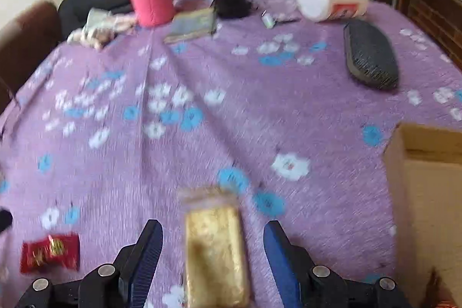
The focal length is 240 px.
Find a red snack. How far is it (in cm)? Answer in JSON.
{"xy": [58, 249], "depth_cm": 14.7}
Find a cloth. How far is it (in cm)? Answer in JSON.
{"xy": [252, 109], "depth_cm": 20.9}
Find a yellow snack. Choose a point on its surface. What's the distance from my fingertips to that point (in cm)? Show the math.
Where the fingertips would meet: pixel (212, 228), depth ≈ 12.9 cm
Yellow snack: pixel (215, 261), depth ≈ 13.4 cm
Forward = object depth − fingertip depth = 13.4 − 12.9 = 0.5 cm
Right of the fingertips ≈ 0.2 cm
Down from the fingertips ≈ 2.2 cm
Distance = √(forward² + right² + down²) = √(0.5² + 0.2² + 2.2²) = 2.3 cm
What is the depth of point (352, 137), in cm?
17.3
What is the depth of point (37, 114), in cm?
30.5
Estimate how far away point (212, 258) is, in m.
0.135
